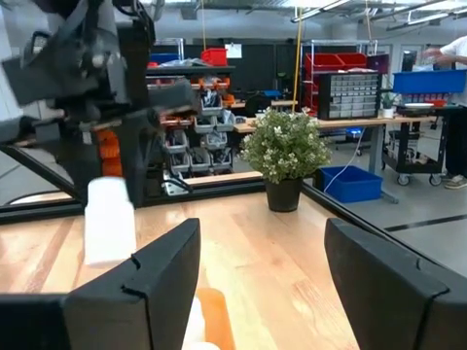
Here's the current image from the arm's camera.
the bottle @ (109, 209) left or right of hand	left
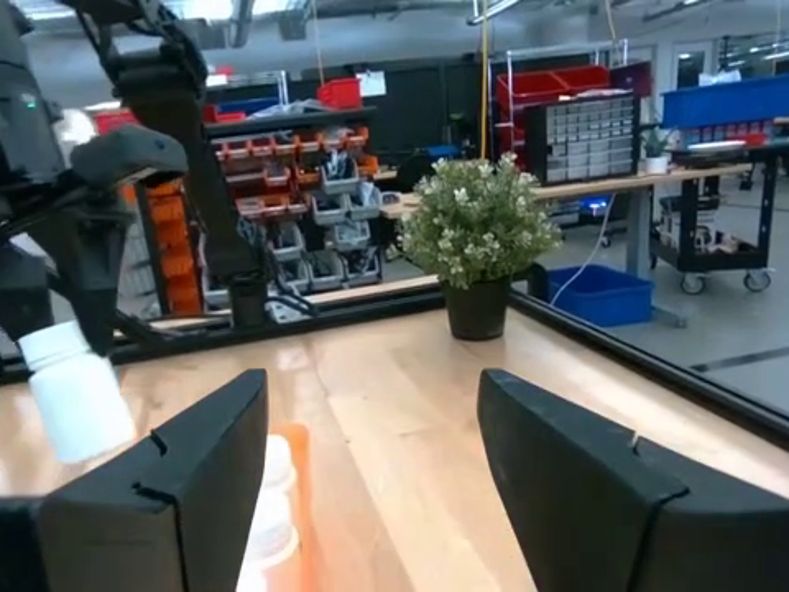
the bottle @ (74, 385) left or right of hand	left
